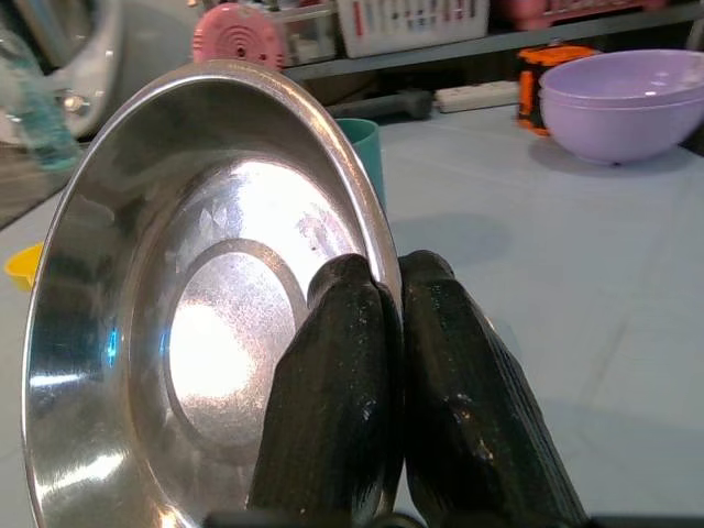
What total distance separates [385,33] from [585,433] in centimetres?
61.9

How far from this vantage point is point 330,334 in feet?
0.215

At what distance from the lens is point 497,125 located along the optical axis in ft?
1.853

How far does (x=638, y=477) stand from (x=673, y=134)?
330 millimetres

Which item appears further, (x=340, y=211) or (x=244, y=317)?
(x=244, y=317)

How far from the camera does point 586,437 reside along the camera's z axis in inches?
7.49

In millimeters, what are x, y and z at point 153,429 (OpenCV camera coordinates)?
(-75, 64, 168)

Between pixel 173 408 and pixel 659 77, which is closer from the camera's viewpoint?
pixel 173 408

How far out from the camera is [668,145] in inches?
15.44

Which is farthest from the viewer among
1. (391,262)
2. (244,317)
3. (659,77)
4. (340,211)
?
(659,77)

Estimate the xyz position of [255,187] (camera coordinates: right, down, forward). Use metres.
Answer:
(-0.032, -0.024, 0.150)

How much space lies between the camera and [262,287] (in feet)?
0.480

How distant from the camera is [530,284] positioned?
0.286 metres

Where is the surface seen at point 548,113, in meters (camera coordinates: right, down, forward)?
(0.192, -0.142, 0.433)

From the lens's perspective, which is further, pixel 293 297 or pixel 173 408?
pixel 173 408

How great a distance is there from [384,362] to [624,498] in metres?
0.160

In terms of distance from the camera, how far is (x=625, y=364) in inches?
8.69

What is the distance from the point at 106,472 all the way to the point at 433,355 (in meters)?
0.155

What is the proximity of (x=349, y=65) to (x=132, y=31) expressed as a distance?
52.6cm

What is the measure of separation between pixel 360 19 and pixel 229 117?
1.952 ft

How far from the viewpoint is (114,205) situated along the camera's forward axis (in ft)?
0.561

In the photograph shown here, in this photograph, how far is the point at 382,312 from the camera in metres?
0.072

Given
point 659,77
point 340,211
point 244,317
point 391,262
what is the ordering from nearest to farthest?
point 391,262, point 340,211, point 244,317, point 659,77
